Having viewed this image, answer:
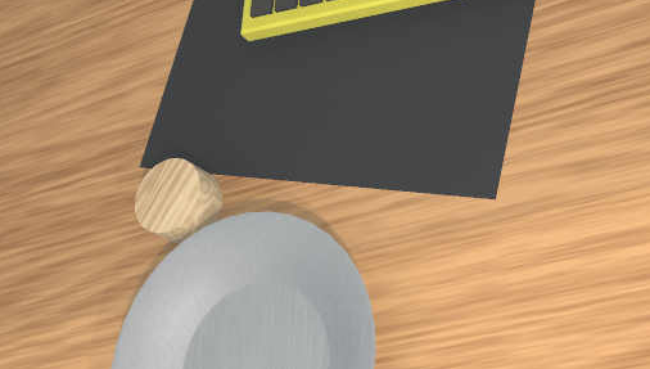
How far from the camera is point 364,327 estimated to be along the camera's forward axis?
1.628 feet

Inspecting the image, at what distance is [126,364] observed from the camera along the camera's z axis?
22.29 inches

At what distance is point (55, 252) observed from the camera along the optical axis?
65.5 centimetres

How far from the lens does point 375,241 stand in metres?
0.53

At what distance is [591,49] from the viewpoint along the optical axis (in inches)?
19.99

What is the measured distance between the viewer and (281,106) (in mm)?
602

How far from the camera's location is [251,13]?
2.036ft

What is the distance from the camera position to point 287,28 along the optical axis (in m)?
0.61

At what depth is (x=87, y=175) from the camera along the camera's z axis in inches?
26.23
